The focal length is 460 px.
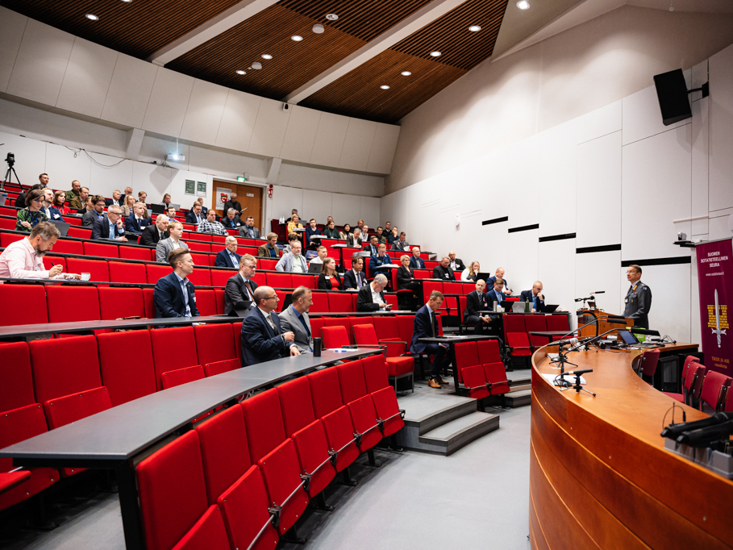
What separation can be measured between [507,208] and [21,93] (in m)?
8.77

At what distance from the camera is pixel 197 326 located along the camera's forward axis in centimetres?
291

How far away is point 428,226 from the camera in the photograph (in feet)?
36.1

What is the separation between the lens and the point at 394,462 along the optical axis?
3.18m

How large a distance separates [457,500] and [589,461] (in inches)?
59.7

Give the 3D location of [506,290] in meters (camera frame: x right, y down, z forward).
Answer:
(2.45, 0.27, 8.04)

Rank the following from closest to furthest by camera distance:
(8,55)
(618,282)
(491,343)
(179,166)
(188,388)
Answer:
(188,388) → (491,343) → (618,282) → (8,55) → (179,166)

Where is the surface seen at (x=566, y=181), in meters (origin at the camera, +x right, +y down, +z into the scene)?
(3.21, -1.51, 7.35)

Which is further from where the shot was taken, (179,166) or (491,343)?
(179,166)

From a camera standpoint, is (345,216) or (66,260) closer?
(66,260)

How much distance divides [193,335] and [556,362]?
2113mm

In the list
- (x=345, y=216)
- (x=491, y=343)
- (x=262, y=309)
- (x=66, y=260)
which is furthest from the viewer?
(x=345, y=216)

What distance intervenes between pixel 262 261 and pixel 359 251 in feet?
10.5

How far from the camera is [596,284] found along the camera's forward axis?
673 cm

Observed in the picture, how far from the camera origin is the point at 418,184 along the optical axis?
1144 cm

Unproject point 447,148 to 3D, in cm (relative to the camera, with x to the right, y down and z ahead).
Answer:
(184, -285, 1043)

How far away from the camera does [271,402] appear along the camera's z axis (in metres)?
1.90

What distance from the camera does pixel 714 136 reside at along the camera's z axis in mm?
5320

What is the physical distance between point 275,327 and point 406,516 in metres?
1.49

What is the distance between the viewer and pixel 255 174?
11.5 m

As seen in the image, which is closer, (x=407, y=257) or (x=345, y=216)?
(x=407, y=257)

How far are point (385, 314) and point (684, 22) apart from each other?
537 centimetres

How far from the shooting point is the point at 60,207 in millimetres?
5951
